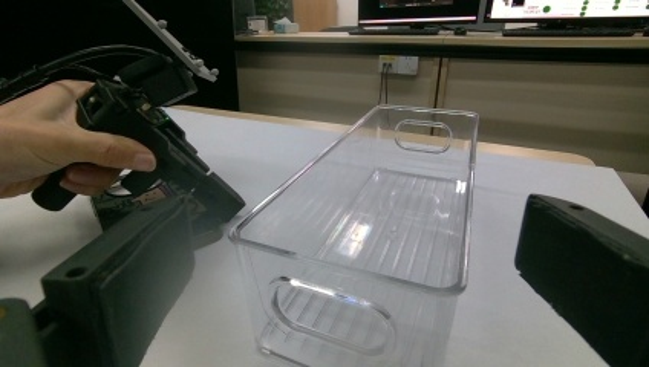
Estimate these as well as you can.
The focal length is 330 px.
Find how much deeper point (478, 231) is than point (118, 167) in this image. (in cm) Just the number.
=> 3.9
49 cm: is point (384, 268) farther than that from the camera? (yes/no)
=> no
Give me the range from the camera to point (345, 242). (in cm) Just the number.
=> 25.9
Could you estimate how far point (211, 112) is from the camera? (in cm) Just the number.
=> 69.7
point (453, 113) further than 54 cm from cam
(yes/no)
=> no
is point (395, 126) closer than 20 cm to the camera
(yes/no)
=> no
